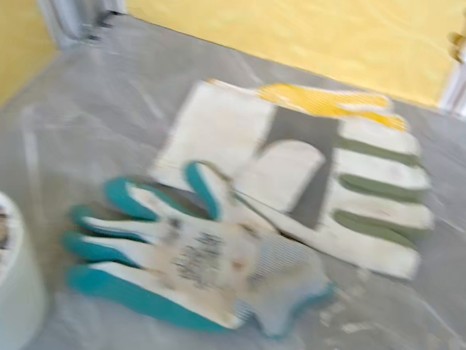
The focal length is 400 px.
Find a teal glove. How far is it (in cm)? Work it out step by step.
Location: (204, 272)
Edge pixels: (177, 324), (226, 180)
Span in pixels = √((226 − 177)² + (324 − 180)²) = 152 px
Physical span ≈ 11.3 cm
Depth = focal length × physical span / span in pixels = 400 × 11.3 / 152 = 29.7 cm
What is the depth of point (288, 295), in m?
0.290
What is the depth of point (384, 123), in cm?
42.5
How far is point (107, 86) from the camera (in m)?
0.443
